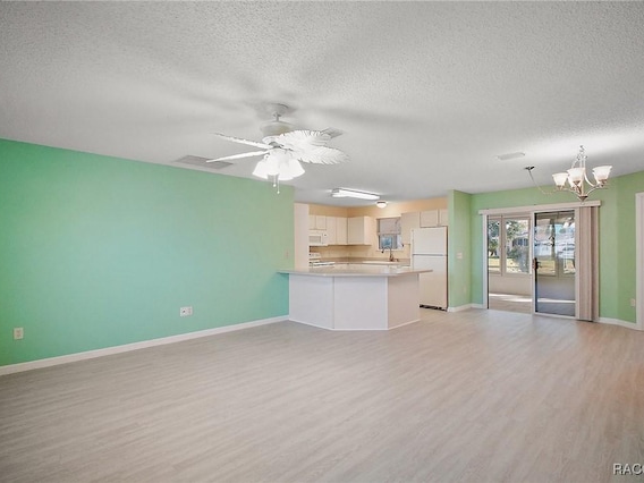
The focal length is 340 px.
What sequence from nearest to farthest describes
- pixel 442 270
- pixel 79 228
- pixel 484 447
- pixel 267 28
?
pixel 267 28 < pixel 484 447 < pixel 79 228 < pixel 442 270

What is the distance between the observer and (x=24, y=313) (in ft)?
12.6

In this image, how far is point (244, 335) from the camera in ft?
17.1

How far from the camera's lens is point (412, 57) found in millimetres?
2061

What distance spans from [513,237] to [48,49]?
377 inches

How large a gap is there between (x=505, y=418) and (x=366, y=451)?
1148mm

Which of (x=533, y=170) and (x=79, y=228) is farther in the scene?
(x=533, y=170)

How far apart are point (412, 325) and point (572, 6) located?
15.7 ft

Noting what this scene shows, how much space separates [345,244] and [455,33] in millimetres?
7794

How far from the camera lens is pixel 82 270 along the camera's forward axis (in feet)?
13.7

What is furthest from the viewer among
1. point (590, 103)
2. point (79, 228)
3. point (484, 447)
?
point (79, 228)

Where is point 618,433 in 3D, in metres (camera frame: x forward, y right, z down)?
(2.29, 2.05, 1.33)

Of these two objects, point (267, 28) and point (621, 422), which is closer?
point (267, 28)

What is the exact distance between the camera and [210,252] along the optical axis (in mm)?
5298

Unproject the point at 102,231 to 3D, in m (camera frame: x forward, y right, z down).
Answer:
(4.34, -2.70, -0.12)

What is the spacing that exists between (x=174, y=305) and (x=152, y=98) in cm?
309

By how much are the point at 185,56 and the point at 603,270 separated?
6.85m

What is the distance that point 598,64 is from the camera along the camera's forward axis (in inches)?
82.3

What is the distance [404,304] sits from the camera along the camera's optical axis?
5.76 metres

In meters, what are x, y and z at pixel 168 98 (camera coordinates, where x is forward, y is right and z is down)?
(2.70, -1.18, -1.11)

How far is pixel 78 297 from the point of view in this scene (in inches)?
164

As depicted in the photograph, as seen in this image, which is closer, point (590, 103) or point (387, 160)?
point (590, 103)

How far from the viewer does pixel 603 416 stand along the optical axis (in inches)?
99.6
